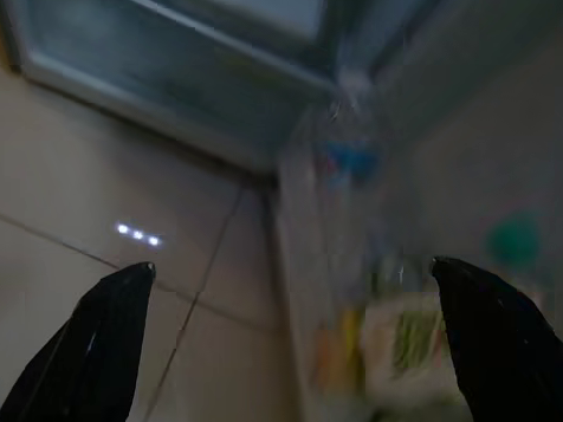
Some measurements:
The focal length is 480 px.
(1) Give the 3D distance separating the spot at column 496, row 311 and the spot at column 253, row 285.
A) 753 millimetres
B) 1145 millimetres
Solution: A)
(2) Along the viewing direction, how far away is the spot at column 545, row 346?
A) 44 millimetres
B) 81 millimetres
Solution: B)
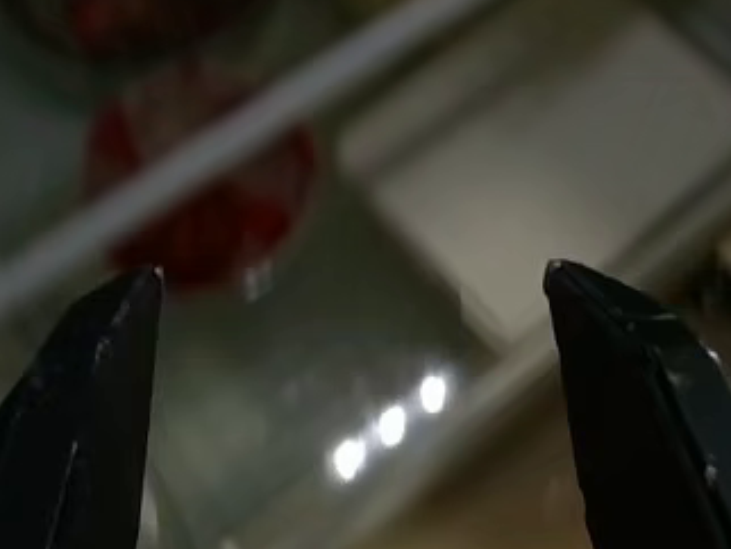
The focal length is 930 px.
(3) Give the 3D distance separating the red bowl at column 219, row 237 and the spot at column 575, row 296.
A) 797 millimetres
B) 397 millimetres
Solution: B)
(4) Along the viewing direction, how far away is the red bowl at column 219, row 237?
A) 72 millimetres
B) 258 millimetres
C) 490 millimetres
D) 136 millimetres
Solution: C)
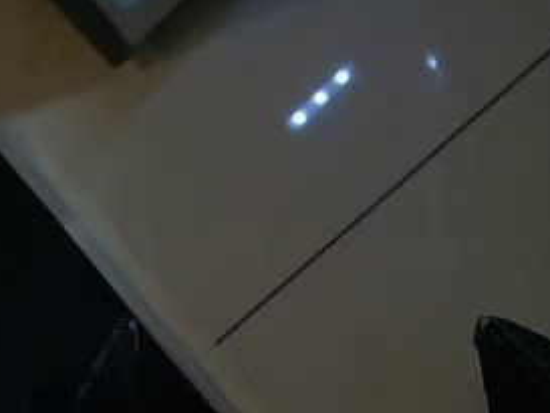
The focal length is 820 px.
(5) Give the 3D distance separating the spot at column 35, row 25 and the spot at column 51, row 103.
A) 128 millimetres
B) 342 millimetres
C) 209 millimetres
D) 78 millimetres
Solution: D)
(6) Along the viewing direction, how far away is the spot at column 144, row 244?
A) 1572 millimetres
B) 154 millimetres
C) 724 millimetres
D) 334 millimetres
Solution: C)
